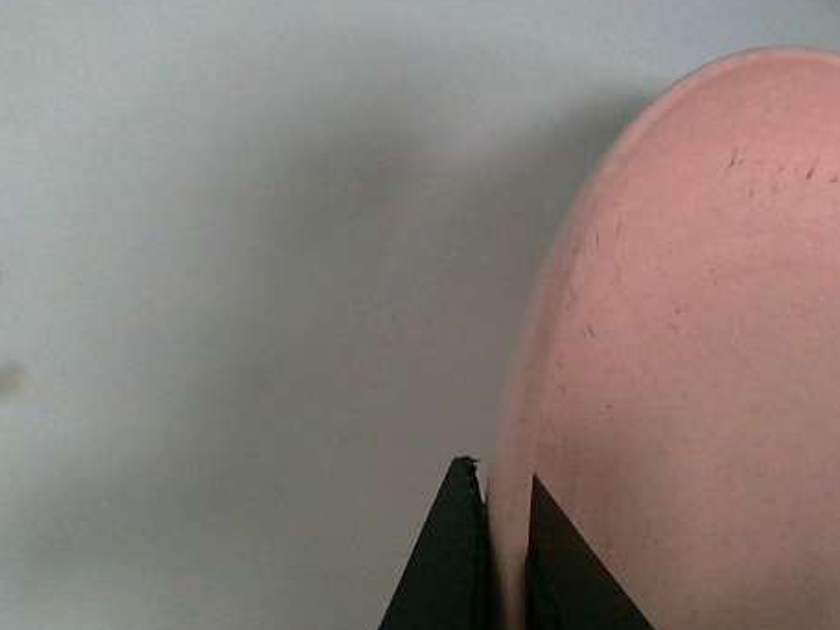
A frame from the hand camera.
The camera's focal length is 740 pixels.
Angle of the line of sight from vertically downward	25 deg
